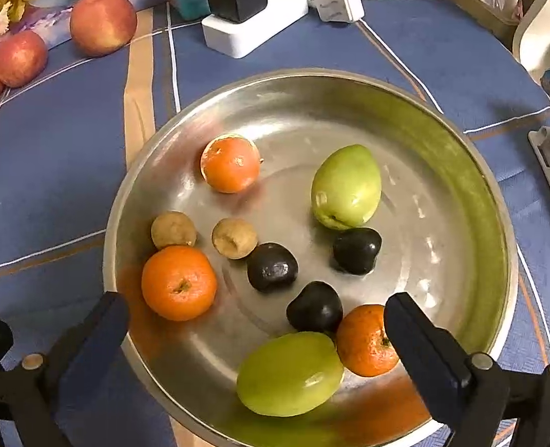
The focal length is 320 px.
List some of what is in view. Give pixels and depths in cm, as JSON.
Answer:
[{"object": "black charger", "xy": [241, 3], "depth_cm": 21.7}, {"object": "steel bowl", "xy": [476, 182], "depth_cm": 16.9}]

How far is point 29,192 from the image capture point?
0.207 meters

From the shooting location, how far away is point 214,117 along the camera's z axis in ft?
0.651

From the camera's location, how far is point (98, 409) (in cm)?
14.6

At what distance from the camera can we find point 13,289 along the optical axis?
175mm

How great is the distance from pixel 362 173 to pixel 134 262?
13.5 cm

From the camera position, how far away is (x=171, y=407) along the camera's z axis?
0.122m

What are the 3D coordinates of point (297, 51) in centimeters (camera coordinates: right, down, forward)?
(2.2, -15.8, 25.9)

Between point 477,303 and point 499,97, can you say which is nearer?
point 477,303

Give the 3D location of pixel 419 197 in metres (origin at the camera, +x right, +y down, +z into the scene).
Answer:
(0.097, -0.016, 0.195)

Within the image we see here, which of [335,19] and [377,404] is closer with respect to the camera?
[377,404]

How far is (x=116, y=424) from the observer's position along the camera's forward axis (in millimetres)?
143

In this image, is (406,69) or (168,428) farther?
(406,69)

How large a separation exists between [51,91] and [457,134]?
1.260 feet

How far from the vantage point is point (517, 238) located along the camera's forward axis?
0.180m

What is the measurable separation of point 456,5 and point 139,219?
0.476 metres

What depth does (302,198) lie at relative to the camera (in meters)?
0.199

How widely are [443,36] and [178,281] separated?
360 millimetres
